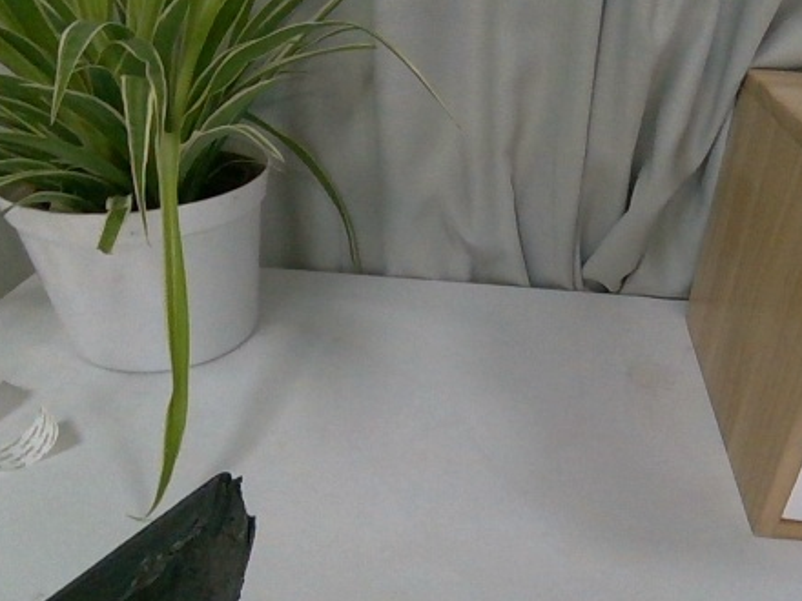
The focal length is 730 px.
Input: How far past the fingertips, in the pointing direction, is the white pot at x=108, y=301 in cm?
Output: Approx. 35.1 centimetres.
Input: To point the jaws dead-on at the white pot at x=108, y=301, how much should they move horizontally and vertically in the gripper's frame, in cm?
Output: Left 24.5 centimetres, down 13.2 centimetres.
